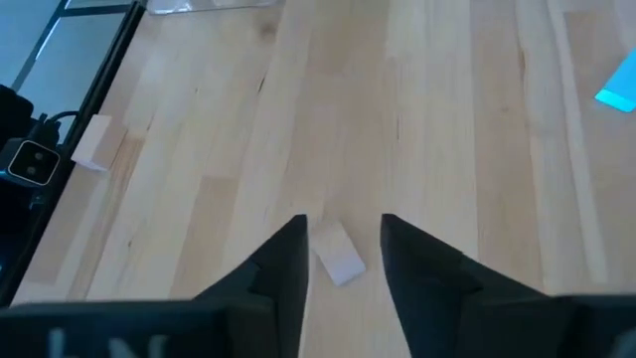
<question>Does the bright blue block seen at 617,94 appear on the right-hand side relative to the gripper?</question>
<answer>Yes</answer>
<question>Work out how far the gripper fingertips are from the small wood block seen at 102,138. Tell me briefly.</question>
<answer>It measures 39.3 cm.</answer>
<question>How far ahead of the fingertips, along the approach axis, is the bright blue block seen at 617,94? Tell me briefly.</question>
<answer>That'd be 20.8 cm.</answer>
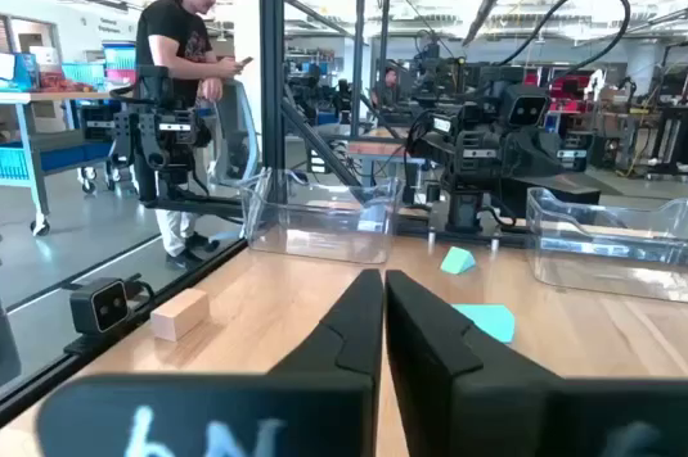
<question>Does the bright blue block seen at 491,317 appear on the right-hand side relative to the gripper?</question>
<answer>Yes</answer>
<question>Work out how far the gripper fingertips are from the wood block seen at 180,313. Tell me briefly.</question>
<answer>It measures 39.0 cm.</answer>
<question>How far ahead of the fingertips, along the approach axis, is the bright blue block seen at 491,317? Tell me briefly.</question>
<answer>That'd be 29.4 cm.</answer>
